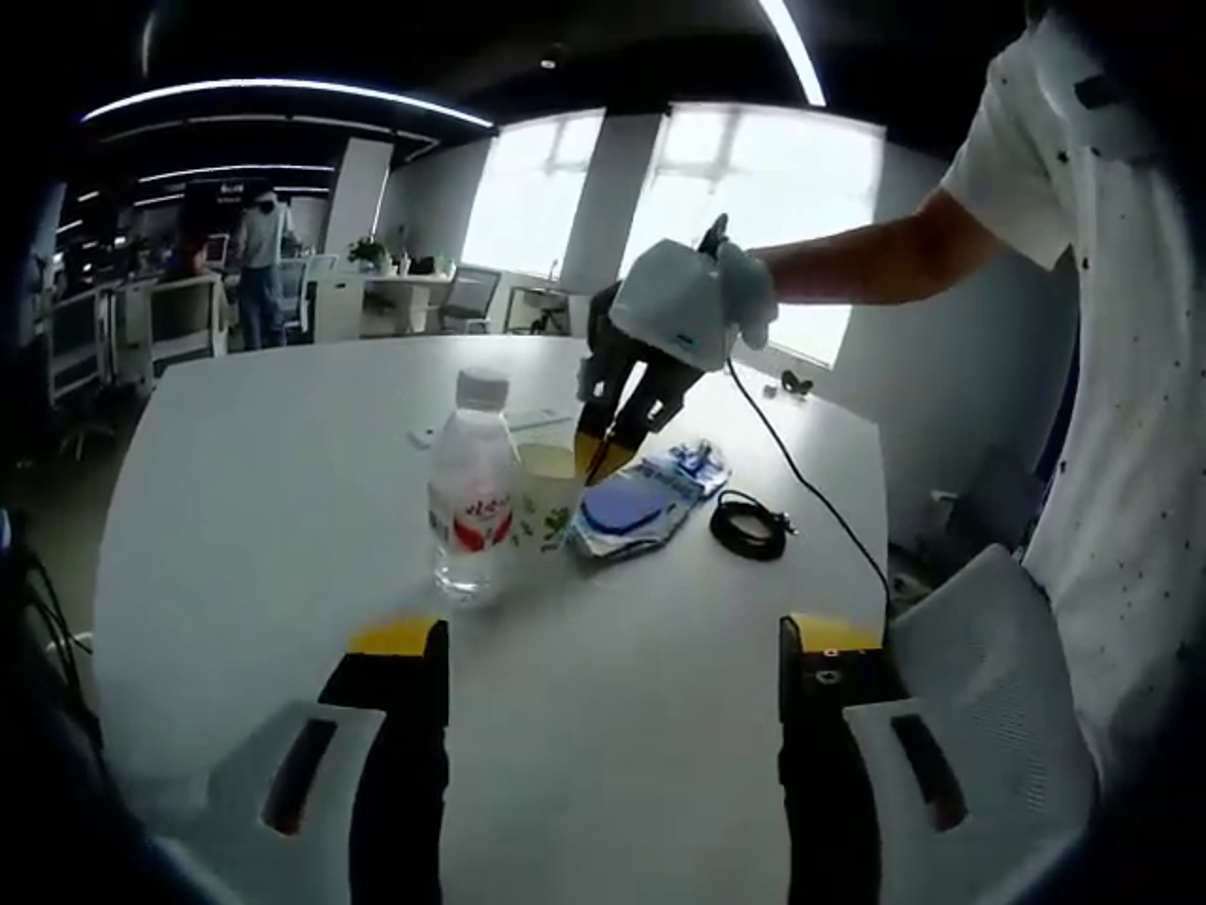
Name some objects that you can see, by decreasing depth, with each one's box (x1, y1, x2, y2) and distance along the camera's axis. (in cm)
1. green potted plant: [349, 236, 388, 273], 274.0 cm
2. gray office chair: [424, 266, 501, 334], 260.0 cm
3. white desk: [315, 273, 450, 343], 234.3 cm
4. gray office chair: [279, 258, 309, 343], 181.3 cm
5. coiled black cable: [709, 490, 795, 562], 51.9 cm
6. blue and white packet: [569, 439, 731, 560], 45.8 cm
7. paper cup: [511, 443, 584, 556], 28.4 cm
8. clear plastic water bottle: [430, 368, 518, 603], 22.9 cm

